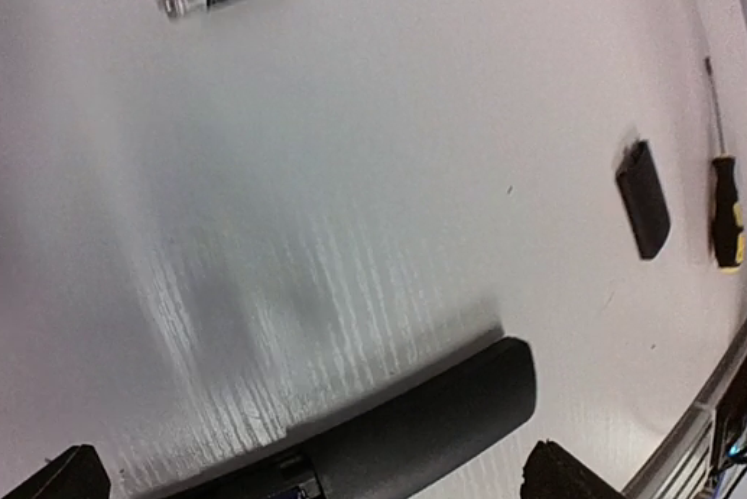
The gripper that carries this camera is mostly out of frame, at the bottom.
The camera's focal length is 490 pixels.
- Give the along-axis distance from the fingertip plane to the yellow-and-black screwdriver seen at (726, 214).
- 18.6cm or so.
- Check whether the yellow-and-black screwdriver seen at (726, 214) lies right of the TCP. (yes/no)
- yes
